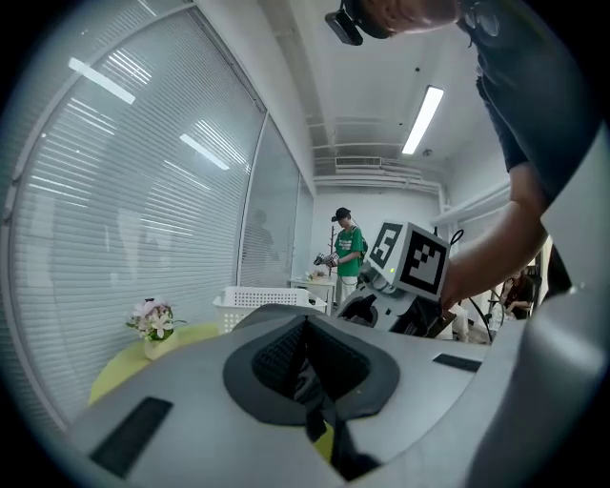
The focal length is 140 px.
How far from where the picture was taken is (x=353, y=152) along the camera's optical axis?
2.597 m

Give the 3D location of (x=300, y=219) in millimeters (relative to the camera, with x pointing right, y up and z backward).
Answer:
(-65, 368, -2125)

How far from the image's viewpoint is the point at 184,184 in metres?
0.500

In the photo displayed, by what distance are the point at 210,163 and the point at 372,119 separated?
2521 millimetres

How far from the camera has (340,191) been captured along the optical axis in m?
3.010

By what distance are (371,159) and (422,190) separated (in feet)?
4.390

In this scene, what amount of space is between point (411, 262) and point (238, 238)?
3.071ft

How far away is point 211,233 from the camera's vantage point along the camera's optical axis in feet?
2.241

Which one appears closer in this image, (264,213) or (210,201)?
(210,201)

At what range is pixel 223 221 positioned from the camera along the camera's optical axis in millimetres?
760

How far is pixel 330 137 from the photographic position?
7.305 feet

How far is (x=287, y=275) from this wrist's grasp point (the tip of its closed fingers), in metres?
1.675

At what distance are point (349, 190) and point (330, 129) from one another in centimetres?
133.0

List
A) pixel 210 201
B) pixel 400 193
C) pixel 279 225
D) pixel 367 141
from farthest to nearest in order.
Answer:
pixel 400 193, pixel 367 141, pixel 279 225, pixel 210 201

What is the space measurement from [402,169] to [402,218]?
1.008 m

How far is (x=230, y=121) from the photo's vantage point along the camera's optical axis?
659 mm

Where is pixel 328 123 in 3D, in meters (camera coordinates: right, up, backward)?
(0.379, 1.975, -1.920)

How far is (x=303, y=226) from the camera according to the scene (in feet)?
7.540

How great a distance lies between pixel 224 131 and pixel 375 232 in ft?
9.368

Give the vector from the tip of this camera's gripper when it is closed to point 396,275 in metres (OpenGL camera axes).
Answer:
(0.072, 0.026, -0.002)

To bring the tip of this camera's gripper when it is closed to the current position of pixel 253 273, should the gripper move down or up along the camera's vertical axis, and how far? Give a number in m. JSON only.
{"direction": "down", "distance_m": 0.168}

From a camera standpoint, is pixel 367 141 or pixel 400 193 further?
pixel 400 193

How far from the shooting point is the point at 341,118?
1.864 m

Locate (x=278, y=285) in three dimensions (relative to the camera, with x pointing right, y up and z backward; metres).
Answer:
(-0.284, -0.447, -1.504)

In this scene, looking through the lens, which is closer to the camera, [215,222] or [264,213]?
[215,222]

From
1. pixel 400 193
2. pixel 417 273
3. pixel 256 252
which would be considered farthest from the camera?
pixel 400 193

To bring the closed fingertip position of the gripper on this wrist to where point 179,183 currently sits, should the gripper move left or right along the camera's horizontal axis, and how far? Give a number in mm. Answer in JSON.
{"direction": "left", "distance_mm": 550}
